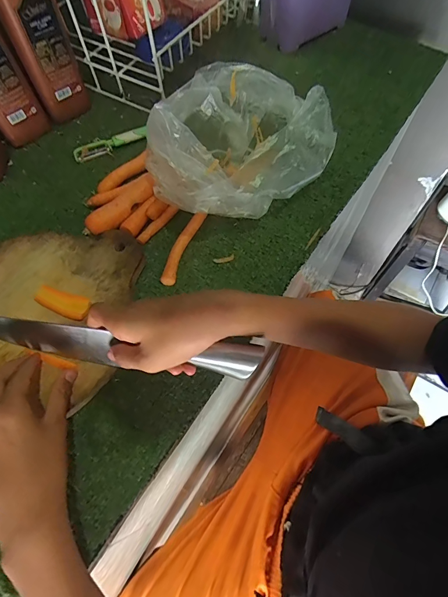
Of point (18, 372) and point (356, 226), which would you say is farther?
point (356, 226)

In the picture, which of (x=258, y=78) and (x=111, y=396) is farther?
(x=258, y=78)

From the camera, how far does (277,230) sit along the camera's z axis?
1.489ft

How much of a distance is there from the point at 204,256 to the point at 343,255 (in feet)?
3.333

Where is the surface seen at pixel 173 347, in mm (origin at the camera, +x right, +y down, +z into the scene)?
(-40, 39, 277)

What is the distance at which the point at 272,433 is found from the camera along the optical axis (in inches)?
23.27

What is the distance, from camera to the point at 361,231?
46.28 inches

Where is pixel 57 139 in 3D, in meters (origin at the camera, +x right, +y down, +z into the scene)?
(-0.261, -0.249, 0.541)

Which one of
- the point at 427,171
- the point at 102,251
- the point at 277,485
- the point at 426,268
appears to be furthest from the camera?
the point at 426,268

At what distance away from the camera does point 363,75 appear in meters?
0.603

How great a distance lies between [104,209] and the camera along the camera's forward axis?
1.449 ft

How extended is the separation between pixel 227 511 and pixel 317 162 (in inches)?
20.95

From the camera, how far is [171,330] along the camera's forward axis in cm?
27.5

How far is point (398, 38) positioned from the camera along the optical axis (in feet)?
2.083

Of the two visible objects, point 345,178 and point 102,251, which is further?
point 345,178

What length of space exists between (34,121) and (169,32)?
251mm

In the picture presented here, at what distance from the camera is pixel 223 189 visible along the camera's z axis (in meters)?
0.376

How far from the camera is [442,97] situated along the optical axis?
692mm

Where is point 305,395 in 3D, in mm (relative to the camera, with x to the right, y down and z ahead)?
(139, 167, 592)

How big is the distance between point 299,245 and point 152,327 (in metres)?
0.244

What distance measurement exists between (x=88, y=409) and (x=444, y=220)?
1.169m

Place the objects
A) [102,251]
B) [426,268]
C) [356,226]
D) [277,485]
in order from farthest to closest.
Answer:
[426,268] > [356,226] > [277,485] > [102,251]

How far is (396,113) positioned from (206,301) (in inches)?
19.44
